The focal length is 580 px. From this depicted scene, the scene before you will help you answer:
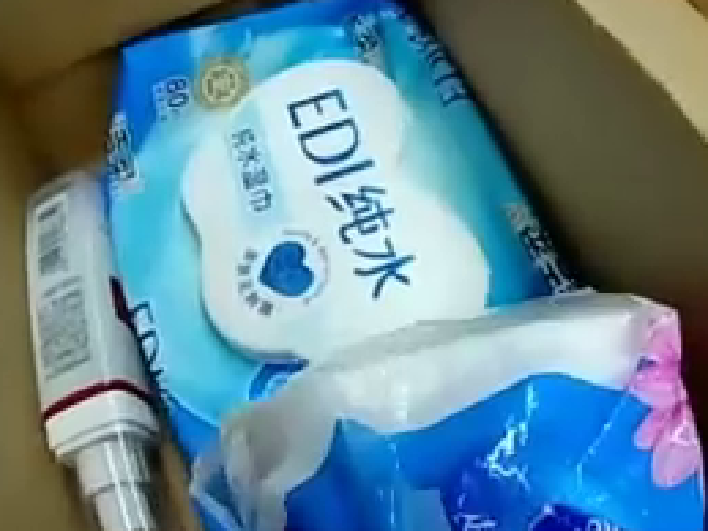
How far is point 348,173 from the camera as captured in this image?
0.161 m

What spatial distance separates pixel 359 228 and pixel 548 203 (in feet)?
0.163

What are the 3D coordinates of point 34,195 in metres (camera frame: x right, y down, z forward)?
(-0.109, -0.025, 0.174)

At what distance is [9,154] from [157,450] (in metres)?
0.112

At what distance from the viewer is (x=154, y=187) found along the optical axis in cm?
17.6

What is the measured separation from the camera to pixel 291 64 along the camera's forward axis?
191 millimetres

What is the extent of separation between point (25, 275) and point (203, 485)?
10.9 cm

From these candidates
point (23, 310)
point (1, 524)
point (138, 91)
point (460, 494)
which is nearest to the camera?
point (460, 494)

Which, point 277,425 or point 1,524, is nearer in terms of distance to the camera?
point 277,425

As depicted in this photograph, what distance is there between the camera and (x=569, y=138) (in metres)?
0.124

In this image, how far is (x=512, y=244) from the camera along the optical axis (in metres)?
0.145

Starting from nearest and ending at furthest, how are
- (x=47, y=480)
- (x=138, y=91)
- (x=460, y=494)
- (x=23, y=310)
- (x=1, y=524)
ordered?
(x=460, y=494) → (x=1, y=524) → (x=47, y=480) → (x=23, y=310) → (x=138, y=91)

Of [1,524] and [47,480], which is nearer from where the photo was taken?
[1,524]

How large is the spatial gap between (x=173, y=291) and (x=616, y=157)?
0.117 meters

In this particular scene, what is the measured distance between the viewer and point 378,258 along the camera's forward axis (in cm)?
14.8

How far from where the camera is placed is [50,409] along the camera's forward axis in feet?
0.441

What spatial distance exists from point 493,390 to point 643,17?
116 millimetres

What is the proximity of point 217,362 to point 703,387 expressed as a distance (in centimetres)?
11.4

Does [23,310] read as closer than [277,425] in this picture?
No

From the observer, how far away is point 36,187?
0.181 m

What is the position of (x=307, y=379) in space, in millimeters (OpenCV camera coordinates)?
(-6, 15, 77)

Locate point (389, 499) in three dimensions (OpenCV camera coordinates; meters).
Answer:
(0.003, 0.027, 0.063)

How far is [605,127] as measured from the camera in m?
0.110
